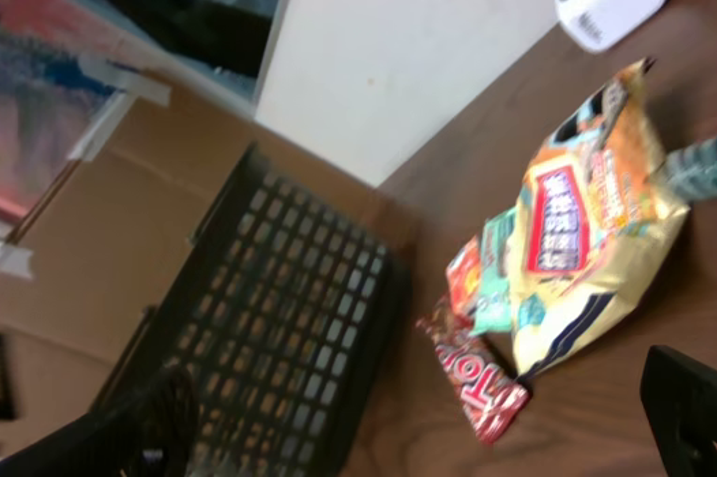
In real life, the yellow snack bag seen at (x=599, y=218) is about 178 millimetres long.
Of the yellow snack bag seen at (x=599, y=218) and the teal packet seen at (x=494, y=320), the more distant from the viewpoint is the teal packet.
